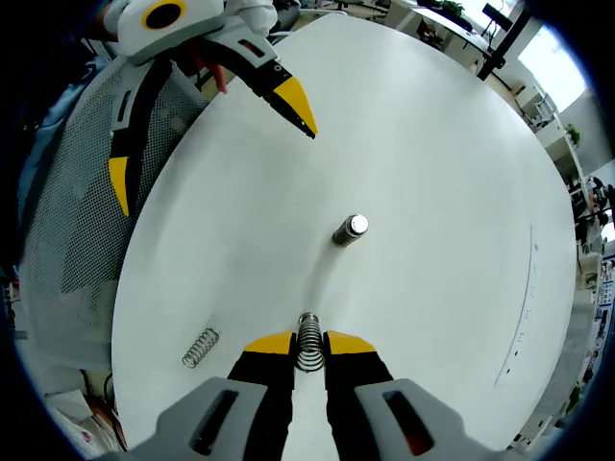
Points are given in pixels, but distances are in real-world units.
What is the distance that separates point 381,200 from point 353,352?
6.03 inches

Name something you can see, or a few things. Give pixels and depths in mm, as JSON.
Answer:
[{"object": "spring", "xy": [351, 231], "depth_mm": 129}]

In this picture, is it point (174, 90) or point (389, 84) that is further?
point (389, 84)

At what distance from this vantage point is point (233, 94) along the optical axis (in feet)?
0.682

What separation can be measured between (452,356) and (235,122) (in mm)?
378

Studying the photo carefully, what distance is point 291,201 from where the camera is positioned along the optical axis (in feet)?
0.610

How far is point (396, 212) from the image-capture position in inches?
7.49

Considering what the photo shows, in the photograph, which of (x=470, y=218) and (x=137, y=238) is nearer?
(x=137, y=238)

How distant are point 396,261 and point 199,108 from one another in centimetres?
30.9

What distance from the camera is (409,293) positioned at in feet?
0.581

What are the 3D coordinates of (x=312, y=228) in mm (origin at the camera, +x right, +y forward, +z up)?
(1, 183, 9)

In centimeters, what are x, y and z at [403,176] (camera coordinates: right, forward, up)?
(10.0, 19.8, 6.8)

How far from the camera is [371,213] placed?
0.618 feet

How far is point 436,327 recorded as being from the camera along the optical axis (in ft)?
0.564

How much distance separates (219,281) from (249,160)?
0.404 ft

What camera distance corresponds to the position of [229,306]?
166 mm

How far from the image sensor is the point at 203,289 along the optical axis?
0.167m
